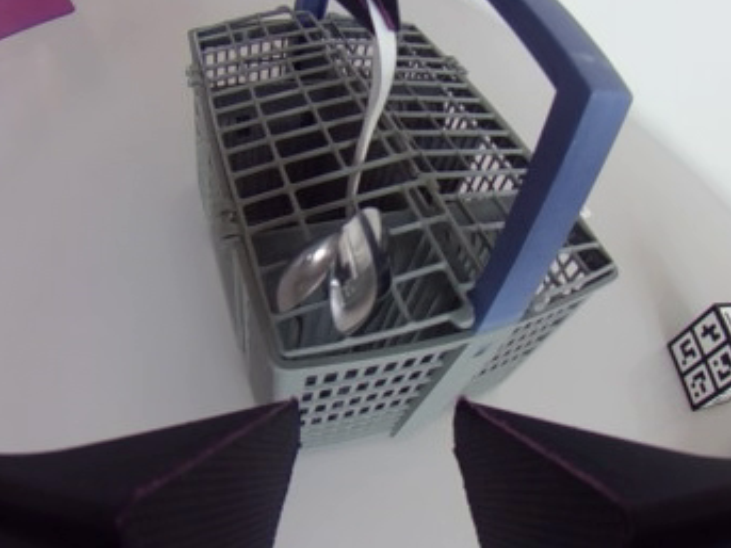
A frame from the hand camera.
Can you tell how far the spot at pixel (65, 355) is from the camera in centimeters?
23.7 cm

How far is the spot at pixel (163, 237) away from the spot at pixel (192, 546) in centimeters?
26.5 cm

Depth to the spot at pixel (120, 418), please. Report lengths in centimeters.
22.4 cm

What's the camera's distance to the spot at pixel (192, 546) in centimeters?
6.4 cm

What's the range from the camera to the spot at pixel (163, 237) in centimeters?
29.8 cm

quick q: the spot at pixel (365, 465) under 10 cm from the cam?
no

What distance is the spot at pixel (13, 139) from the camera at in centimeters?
32.7 cm

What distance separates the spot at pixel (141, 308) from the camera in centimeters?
26.5 cm

